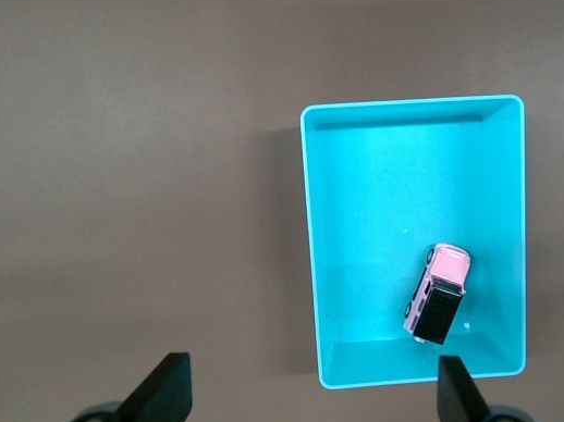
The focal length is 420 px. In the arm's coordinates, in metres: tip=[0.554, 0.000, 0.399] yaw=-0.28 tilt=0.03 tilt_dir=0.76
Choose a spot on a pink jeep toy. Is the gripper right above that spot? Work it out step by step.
Pink jeep toy: pixel (429, 313)
Where the gripper would land: (330, 231)
Gap right in the image ≈ 0.119 m
Gap up in the image ≈ -0.096 m
Image right, in the arm's axes = (cos(yaw), sin(yaw)) = (cos(-0.28), sin(-0.28)) = (0.961, -0.276)
Image up, in the arm's axes = (-sin(yaw), cos(yaw)) = (0.276, 0.961)
Move = gap right × image right + gap up × image up = 0.119 × (0.961, -0.276) + (-0.096) × (0.276, 0.961) = (0.088, -0.125) m
Target = tip + move = (0.554, 0.000) + (0.088, -0.125) = (0.642, -0.125) m
Length of the move = √(0.088² + (-0.125)²) = 0.153 m
Lined up (within 0.02 m)? 0.153 ≥ 0.02, so no
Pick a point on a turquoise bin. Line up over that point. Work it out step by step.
Turquoise bin: pixel (407, 176)
Where the gripper would land: (330, 231)
Gap right in the image ≈ 0.102 m
Gap up in the image ≈ 0.070 m
Image right, in the arm's axes = (cos(yaw), sin(yaw)) = (cos(-0.28), sin(-0.28)) = (0.961, -0.276)
Image up, in the arm's axes = (-sin(yaw), cos(yaw)) = (0.276, 0.961)
Move = gap right × image right + gap up × image up = 0.102 × (0.961, -0.276) + 0.070 × (0.276, 0.961) = (0.117, 0.039) m
Target = tip + move = (0.554, 0.000) + (0.117, 0.039) = (0.671, 0.039) m
Length of the move = √(0.117² + 0.039²) = 0.123 m
Lined up to begin with (within 0.02 m)? 0.123 ≥ 0.02, so no
